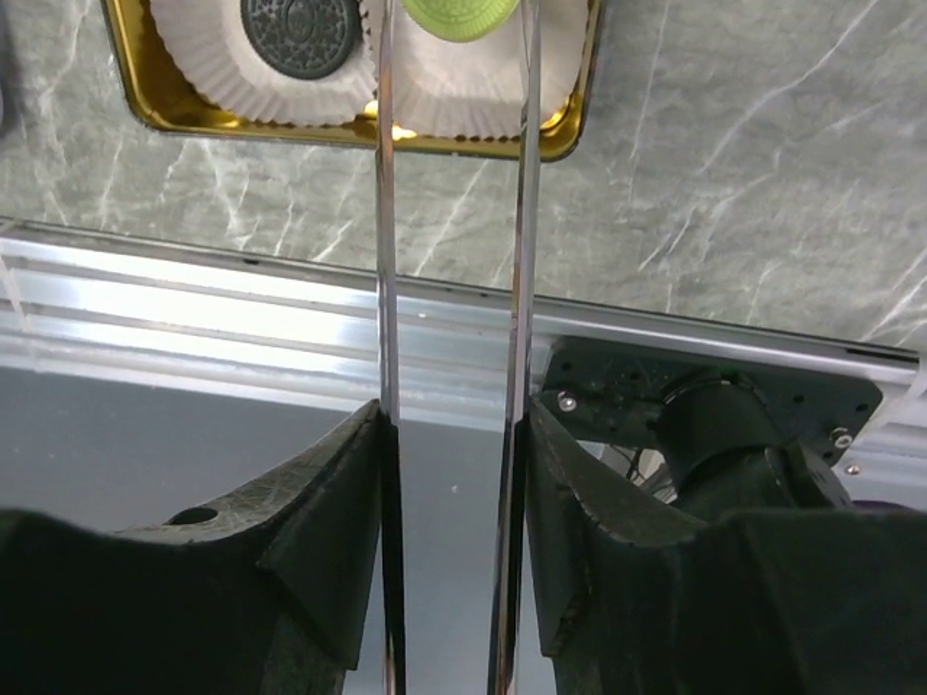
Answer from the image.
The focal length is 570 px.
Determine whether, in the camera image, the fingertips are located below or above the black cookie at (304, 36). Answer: In the camera image, the fingertips are below the black cookie at (304, 36).
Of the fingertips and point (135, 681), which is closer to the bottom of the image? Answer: Point (135, 681) is closer to the bottom edge than the fingertips.
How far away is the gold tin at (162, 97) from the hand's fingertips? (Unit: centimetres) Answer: It measures 17.7 centimetres.
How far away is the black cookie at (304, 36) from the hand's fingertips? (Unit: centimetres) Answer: It measures 17.4 centimetres.
